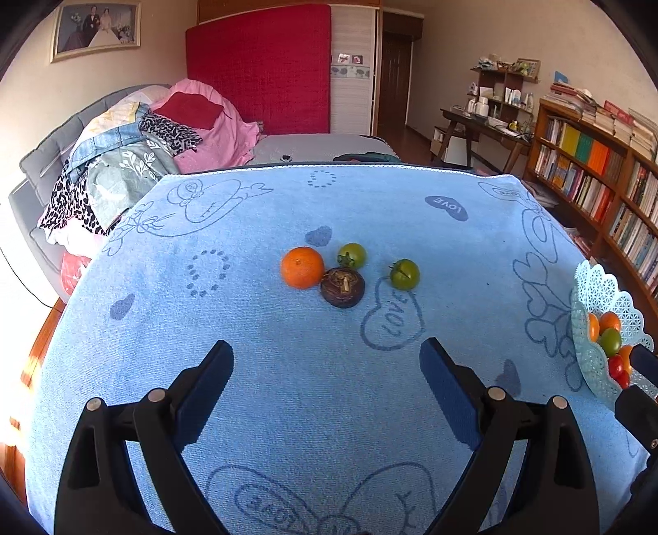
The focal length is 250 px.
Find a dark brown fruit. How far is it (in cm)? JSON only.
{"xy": [341, 284], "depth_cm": 21.6}
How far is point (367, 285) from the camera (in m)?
0.245
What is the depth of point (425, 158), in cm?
290.7
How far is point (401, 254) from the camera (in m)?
0.277
